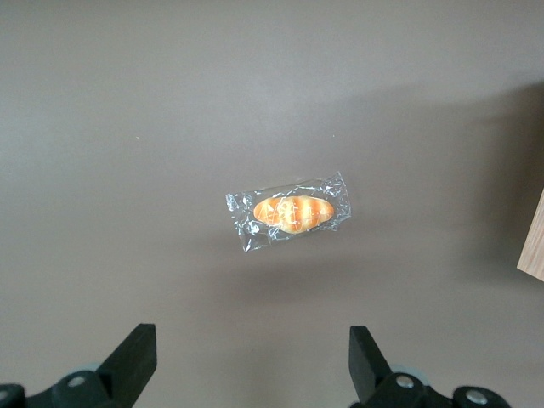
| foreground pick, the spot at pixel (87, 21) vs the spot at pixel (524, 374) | The spot at pixel (87, 21) |
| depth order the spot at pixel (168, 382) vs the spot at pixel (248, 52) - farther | The spot at pixel (168, 382) |
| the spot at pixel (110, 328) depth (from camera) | 24.8 in |
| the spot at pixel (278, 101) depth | 21.7 in |
